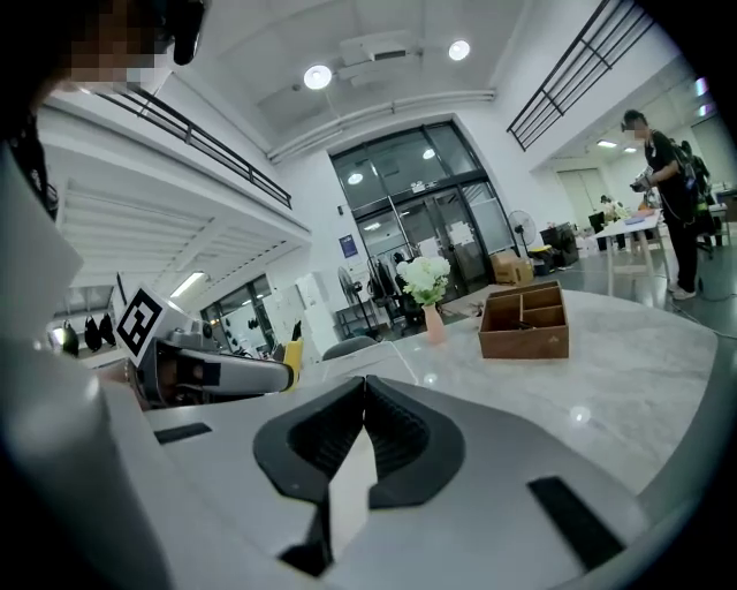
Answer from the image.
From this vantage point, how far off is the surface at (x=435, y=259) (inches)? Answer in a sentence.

From where the picture was taken, the surface at (x=435, y=259) is about 19.5 in away.

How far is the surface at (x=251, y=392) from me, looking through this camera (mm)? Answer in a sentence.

The surface at (x=251, y=392) appears at a camera distance of 120 mm.

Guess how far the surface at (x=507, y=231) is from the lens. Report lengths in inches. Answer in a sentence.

The surface at (x=507, y=231) appears at a camera distance of 130.9 in.

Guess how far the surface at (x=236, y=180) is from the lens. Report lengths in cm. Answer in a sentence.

The distance between the lens and the surface at (x=236, y=180) is 159.6 cm.

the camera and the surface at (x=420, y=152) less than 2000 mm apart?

No.

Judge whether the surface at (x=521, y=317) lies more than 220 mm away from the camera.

Yes.

